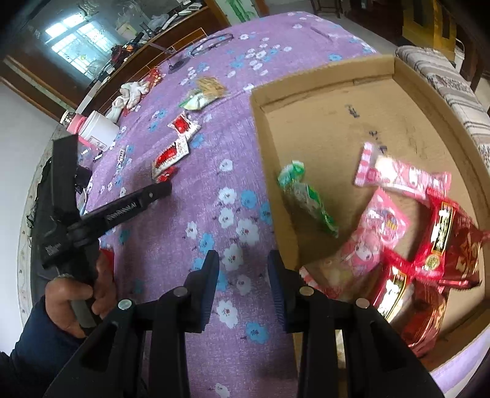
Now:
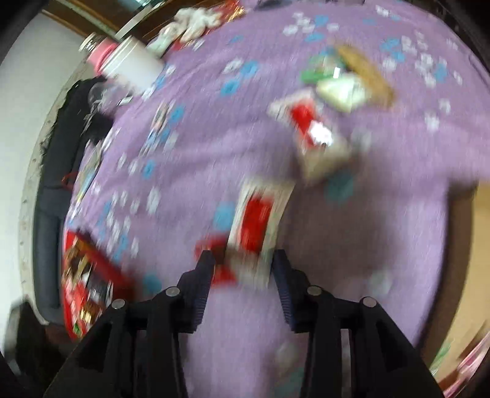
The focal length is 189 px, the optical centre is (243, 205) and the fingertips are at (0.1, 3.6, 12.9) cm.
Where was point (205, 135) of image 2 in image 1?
[144, 151]
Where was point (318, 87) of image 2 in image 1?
[185, 106]
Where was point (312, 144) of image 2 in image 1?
[181, 130]
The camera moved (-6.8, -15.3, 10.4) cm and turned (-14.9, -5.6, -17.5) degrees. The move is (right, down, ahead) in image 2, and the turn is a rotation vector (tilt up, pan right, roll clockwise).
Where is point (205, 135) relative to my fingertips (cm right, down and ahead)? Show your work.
In image 1: (144, 151)
Lens distortion: too large to triangulate
Depth by eye ≈ 17.3 cm
Right of the camera ≈ -3.7 cm
Down from the camera ≈ -6.9 cm
From the fingertips = (right, down, depth) − fingertips = (-3.7, -6.9, 17.3) − (0.1, 3.6, 12.9) = (-3.8, -10.5, 4.4) cm
Between the fingers? no
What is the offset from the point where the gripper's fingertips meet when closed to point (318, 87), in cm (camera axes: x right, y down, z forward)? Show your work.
In image 1: (185, 106)
Lens distortion: too large to triangulate
Depth by eye ≈ 11.7 cm
Right of the camera ≈ 5.8 cm
Down from the camera ≈ -9.3 cm
From the fingertips = (right, down, depth) − fingertips = (5.8, -9.3, 11.7) − (0.1, 3.6, 12.9) = (5.7, -12.9, -1.2) cm
Between the fingers? no
